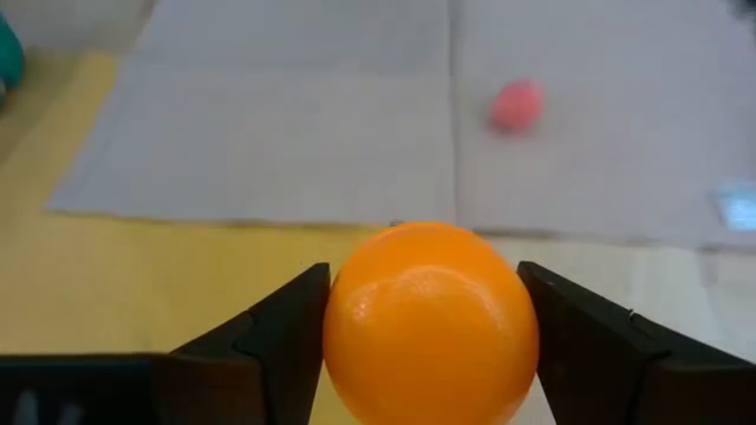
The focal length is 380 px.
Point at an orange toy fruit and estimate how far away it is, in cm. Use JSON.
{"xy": [431, 325], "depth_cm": 7.5}
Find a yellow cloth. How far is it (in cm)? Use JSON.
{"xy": [119, 285], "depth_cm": 18.8}
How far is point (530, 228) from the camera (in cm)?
20.9
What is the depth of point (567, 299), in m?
0.078
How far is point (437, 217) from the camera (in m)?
0.210
